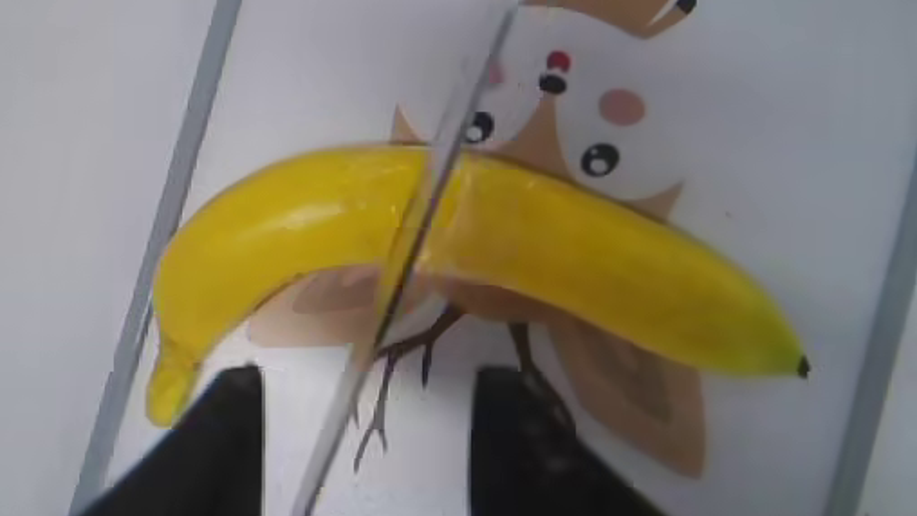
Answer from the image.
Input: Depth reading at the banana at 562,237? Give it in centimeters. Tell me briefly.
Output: Close to 23.8 centimeters.
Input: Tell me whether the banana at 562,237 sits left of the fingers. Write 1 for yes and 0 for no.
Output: 0
